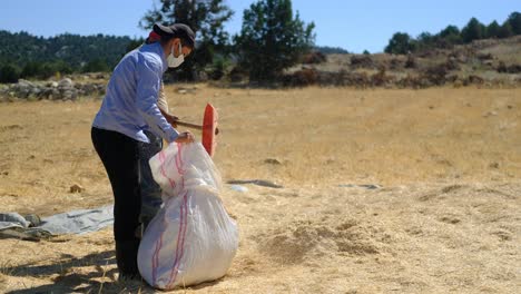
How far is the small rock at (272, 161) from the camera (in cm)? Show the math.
Opposite edges: (263, 160), (282, 163)
Actual span ≈ 28.1 cm
Span in pixels = √((282 - 263)² + (163 - 160)²) = 19 px
Focal length ≈ 610 px
Depth = focal length · actual span / span in pixels = 610 · 28.1 / 19 = 902.2 cm
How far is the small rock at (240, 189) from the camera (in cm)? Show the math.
Opposite edges: (229, 185), (248, 190)
Actual span ≈ 21.1 cm
Span in pixels = √((248 - 229)² + (190 - 185)²) = 20 px
Depth = focal length · actual span / span in pixels = 610 · 21.1 / 20 = 643.5 cm
